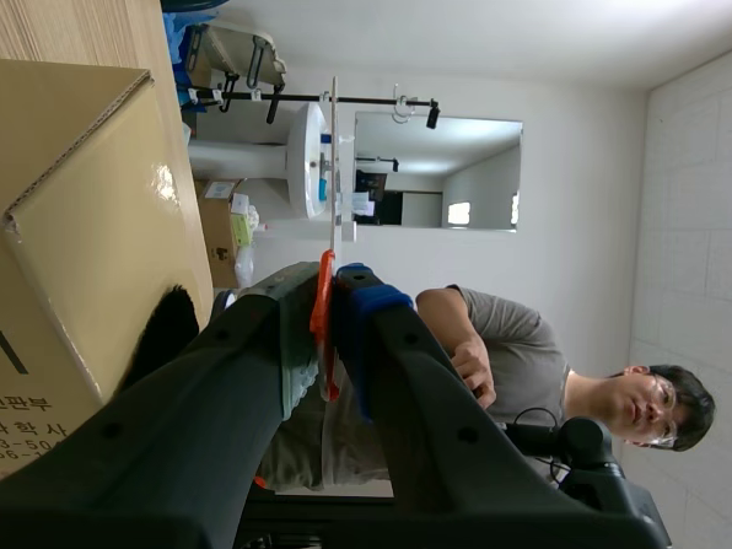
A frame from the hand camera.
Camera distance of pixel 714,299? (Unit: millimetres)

I'd estimate 1912 mm.

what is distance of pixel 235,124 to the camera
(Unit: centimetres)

Looks like 236.9 cm.

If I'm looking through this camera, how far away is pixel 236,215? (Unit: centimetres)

208.0 cm.

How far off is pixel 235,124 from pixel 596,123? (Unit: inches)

Best guess: 71.4 in.

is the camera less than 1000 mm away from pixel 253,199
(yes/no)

No.

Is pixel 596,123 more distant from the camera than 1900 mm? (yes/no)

Yes.

